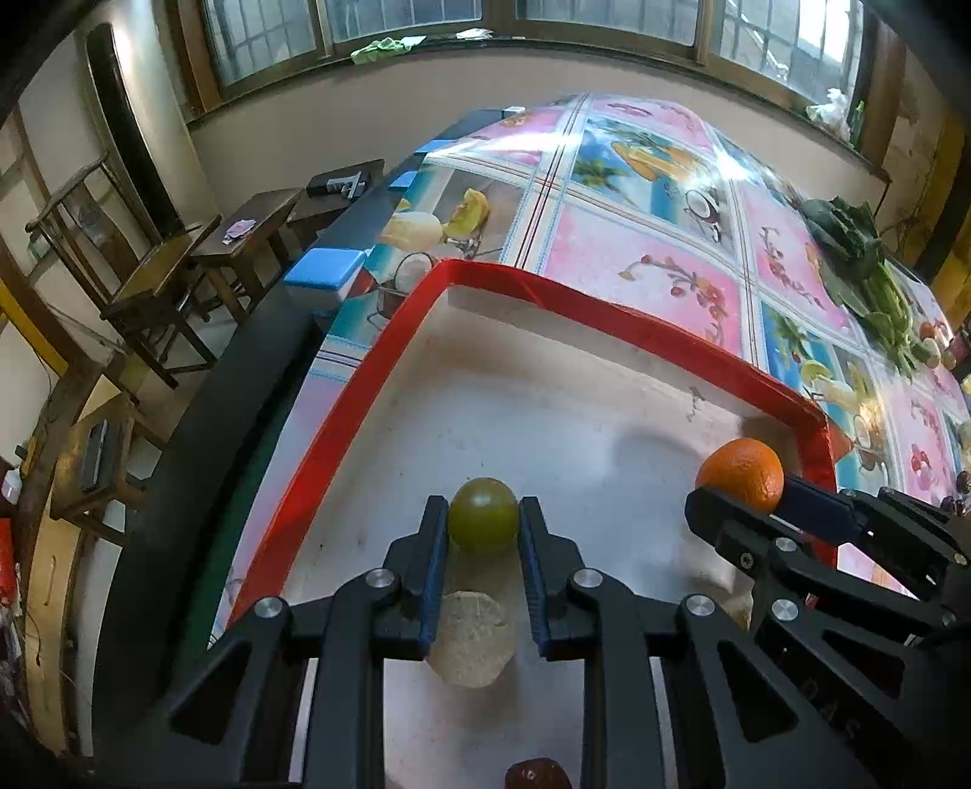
1. If someone accidentally deleted half the image and the orange fruit at (746, 470) survived, which half went, right or left?
left
2. If you were aiming the camera, would you swing it right or left to put the orange fruit at (746, 470) dead centre?
right
